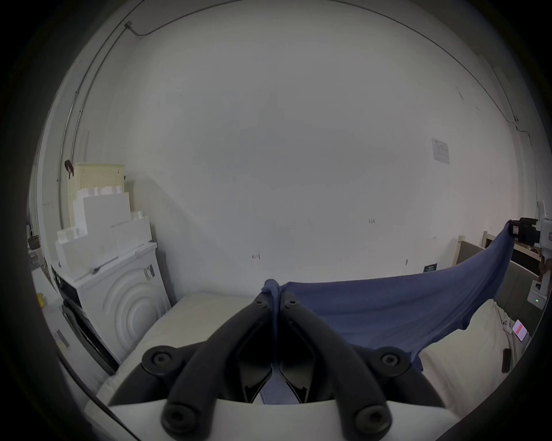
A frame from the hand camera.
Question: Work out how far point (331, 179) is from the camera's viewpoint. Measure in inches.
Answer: 30.4 inches, roughly.

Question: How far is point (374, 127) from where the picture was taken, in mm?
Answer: Somewhere near 705 millimeters.

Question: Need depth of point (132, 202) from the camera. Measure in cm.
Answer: Somewhere near 84.8 centimeters.

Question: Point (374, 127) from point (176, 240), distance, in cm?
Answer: The distance is about 132.8 centimeters.

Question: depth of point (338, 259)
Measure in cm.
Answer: Somewhere near 84.5 centimeters.

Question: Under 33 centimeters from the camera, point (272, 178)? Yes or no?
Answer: no

